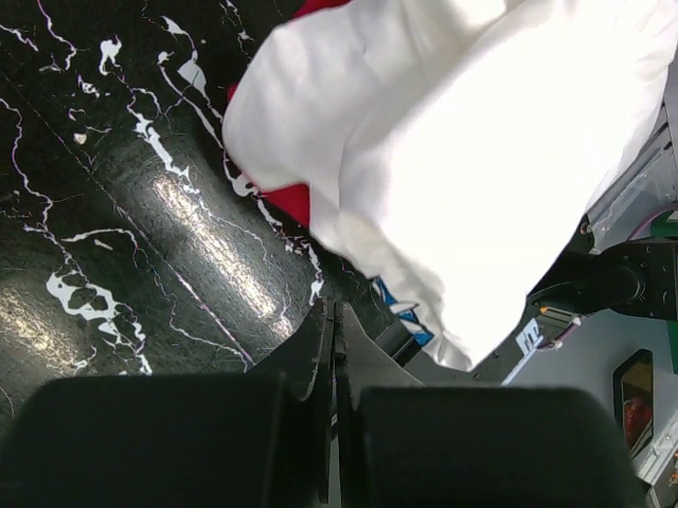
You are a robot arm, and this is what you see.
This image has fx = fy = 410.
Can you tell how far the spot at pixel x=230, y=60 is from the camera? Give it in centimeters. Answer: Depth: 27.8 centimeters.
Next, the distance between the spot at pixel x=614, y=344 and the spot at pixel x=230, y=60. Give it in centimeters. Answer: About 59.1 centimeters apart.
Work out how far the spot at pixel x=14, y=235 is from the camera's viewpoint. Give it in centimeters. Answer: Roughly 23.5 centimeters from the viewpoint.
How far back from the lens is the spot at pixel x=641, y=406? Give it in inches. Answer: Roughly 23.9 inches.
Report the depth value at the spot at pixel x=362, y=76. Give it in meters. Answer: 0.189 meters.
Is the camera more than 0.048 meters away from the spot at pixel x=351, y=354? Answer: Yes
